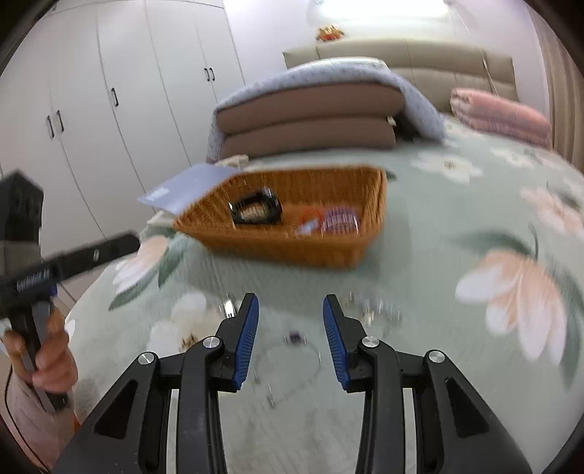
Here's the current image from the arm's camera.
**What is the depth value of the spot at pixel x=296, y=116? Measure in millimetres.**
Close to 627 millimetres.

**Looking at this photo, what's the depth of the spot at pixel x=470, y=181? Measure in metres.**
Roughly 0.351 metres.

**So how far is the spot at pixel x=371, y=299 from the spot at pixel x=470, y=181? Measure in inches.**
About 15.0 inches, straight-line.

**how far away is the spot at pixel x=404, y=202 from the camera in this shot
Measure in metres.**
Around 0.336 metres.

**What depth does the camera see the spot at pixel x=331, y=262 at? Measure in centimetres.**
23.9 centimetres.

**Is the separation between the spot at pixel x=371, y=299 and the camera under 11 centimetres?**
no

